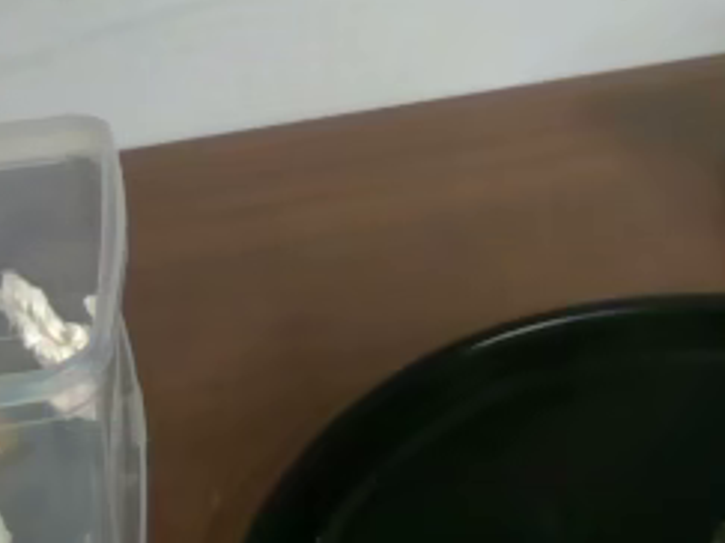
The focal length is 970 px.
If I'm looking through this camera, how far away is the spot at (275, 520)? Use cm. 31.7 centimetres
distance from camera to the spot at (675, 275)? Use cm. 47.9 centimetres
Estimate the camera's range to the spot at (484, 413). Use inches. 15.1 inches
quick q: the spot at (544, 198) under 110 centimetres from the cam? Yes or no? yes
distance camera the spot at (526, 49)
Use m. 0.682 metres
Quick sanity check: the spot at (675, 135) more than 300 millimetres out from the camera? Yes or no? yes
